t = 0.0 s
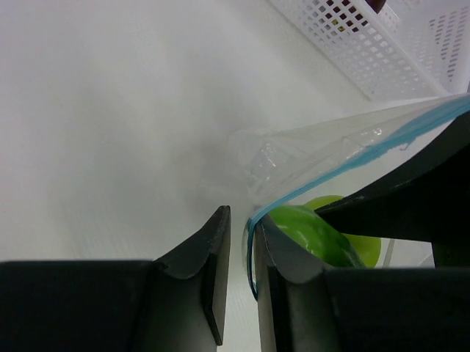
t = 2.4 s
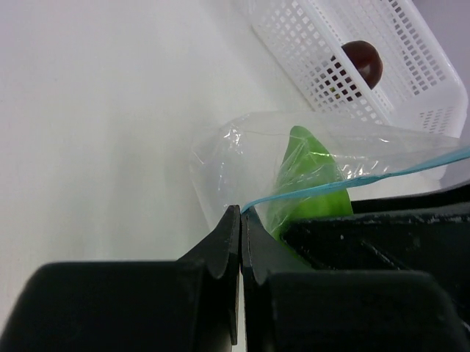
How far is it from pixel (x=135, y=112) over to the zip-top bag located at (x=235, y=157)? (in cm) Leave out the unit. 11.5
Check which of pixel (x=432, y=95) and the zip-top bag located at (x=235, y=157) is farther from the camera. pixel (x=432, y=95)
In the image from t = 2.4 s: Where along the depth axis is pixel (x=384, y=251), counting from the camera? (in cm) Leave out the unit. 11.9
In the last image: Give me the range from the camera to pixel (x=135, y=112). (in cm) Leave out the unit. 28.4
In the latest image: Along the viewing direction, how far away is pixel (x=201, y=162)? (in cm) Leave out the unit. 30.4
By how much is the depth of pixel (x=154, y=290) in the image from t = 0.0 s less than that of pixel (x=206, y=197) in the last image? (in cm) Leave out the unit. 25.8
